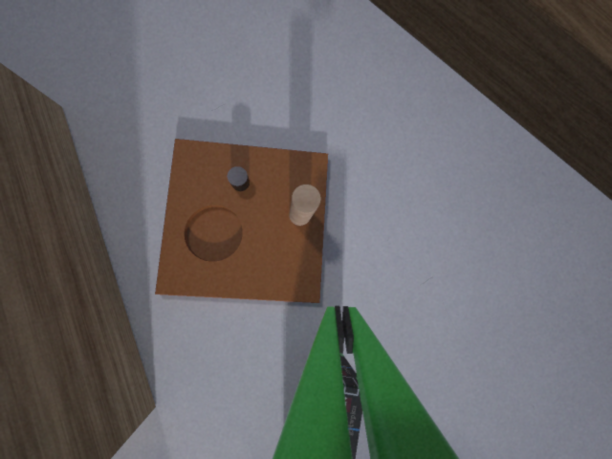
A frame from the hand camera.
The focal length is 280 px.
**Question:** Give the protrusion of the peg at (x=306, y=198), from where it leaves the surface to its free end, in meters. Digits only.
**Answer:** 0.05

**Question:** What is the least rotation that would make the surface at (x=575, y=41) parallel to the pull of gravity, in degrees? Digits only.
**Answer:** 0

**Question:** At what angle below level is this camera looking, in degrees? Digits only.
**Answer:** 81

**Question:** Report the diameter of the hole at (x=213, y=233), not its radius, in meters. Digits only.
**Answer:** 0.04

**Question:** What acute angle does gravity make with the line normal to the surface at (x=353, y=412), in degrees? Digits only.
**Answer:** 0

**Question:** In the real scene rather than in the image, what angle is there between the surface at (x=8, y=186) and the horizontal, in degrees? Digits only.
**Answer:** 90

